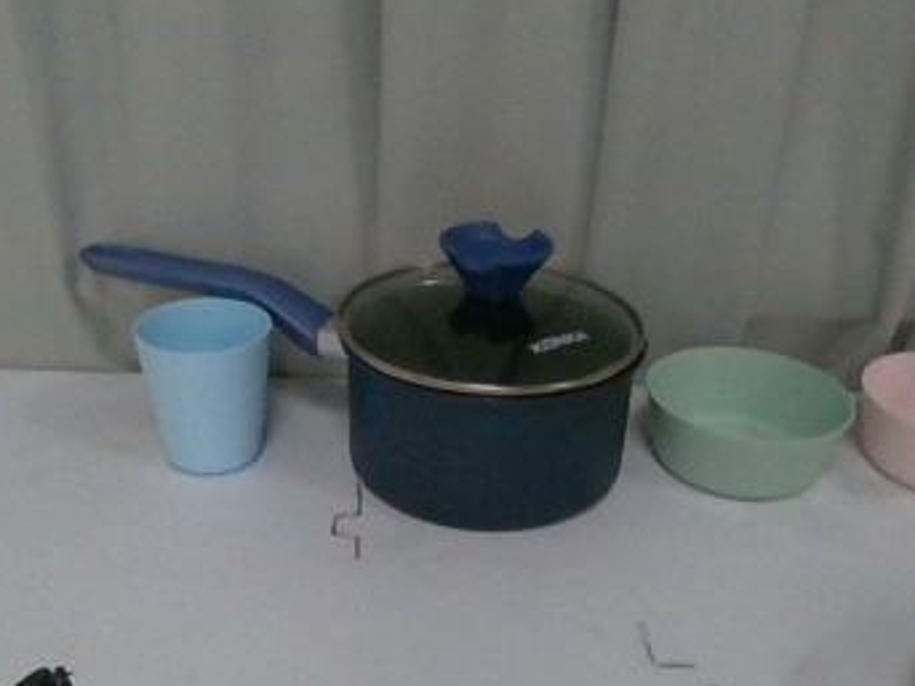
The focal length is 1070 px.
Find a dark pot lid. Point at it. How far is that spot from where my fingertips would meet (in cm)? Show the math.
Where the fingertips would meet: at (487, 680), depth ~ 10.2 cm
Dark pot lid: at (550, 340), depth ~ 56.4 cm
Forward = object depth - fingertip depth = 56.4 - 10.2 = 46.2 cm
Right of the fingertips ~ 7.4 cm
Down from the fingertips ~ -8.2 cm
Straight-line distance = sqrt(forward**2 + right**2 + down**2) = sqrt(46.2**2 + 7.4**2 + (-8.2)**2) = 47.5 cm
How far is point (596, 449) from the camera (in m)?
0.57
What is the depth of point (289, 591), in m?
0.54
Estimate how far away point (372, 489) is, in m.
0.61
